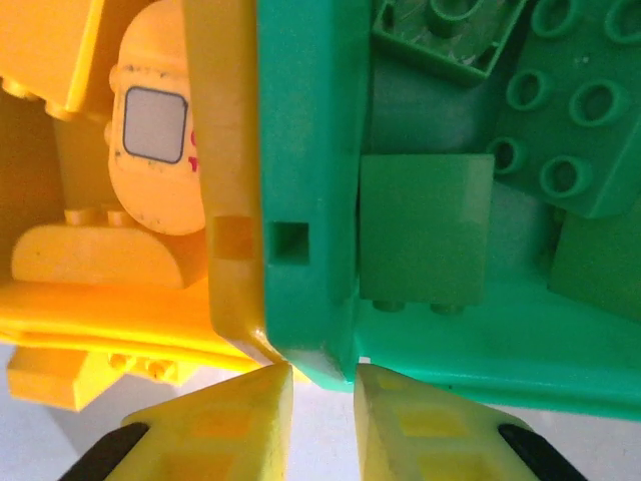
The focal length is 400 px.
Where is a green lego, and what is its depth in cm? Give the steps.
Pixel: (424, 202)
Edges: (425, 302), (427, 155)
Apparent size = √((427 − 425)² + (302 − 155)²) = 147 px
True size ≈ 3.3 cm
Depth = focal length × true size ÷ apparent size = 400 × 3.3 ÷ 147 = 9.0 cm
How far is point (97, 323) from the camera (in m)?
0.117
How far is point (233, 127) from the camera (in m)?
0.059
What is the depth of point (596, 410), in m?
0.098
